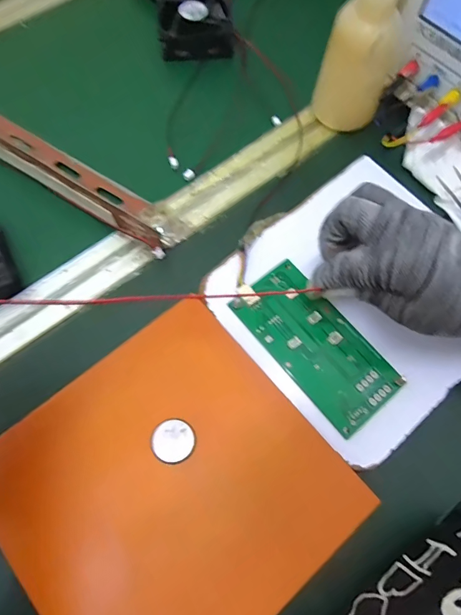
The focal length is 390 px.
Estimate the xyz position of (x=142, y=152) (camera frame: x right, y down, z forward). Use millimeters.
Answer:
(-123, -217, 560)

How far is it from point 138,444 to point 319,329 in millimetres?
158

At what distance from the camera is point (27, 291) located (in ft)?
1.090

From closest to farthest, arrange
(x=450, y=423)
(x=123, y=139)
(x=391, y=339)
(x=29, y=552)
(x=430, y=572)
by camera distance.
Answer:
(x=430, y=572), (x=29, y=552), (x=391, y=339), (x=450, y=423), (x=123, y=139)

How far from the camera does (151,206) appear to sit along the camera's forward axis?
362 millimetres

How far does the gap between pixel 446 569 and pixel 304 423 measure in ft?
0.372

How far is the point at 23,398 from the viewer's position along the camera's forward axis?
32.5 centimetres

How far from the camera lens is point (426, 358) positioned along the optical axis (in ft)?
0.968

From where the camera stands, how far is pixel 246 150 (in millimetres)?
394

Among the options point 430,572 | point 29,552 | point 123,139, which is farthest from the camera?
point 123,139

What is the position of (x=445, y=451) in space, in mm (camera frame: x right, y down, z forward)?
(185, 124, 326)

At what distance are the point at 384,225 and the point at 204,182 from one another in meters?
0.192

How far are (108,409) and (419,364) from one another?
0.234 m

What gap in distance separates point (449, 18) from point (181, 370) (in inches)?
14.45

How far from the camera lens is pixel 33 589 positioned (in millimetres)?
234

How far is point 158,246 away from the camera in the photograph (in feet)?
1.120

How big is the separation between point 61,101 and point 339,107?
354 mm

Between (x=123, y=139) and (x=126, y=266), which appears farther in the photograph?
(x=123, y=139)

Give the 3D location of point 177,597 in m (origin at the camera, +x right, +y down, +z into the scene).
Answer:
(-0.033, 0.182, 0.240)

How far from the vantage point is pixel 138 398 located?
284 mm

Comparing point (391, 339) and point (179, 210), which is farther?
point (179, 210)

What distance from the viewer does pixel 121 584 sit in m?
0.244

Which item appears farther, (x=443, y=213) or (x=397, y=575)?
(x=443, y=213)
